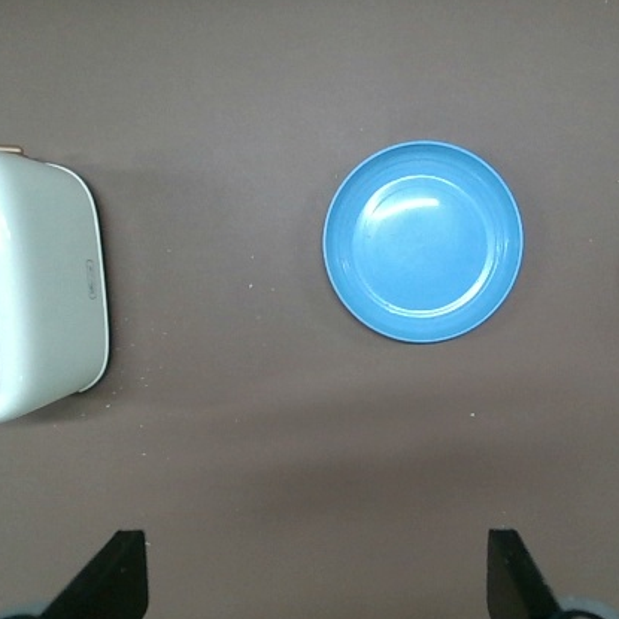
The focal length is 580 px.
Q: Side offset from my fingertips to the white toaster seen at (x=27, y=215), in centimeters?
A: left 25.1 cm
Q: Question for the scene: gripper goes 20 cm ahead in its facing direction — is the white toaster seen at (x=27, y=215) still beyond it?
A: yes
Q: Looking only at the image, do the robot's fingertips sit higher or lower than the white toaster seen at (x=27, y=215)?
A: lower
